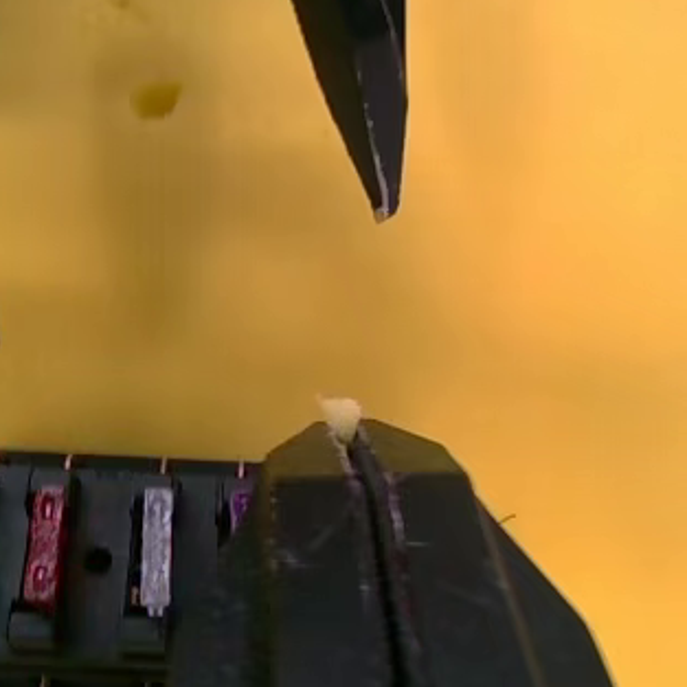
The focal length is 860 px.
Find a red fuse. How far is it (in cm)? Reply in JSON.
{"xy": [47, 505], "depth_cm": 14.8}
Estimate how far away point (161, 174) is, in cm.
20.9
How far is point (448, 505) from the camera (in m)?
0.074
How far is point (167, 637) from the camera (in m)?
0.144
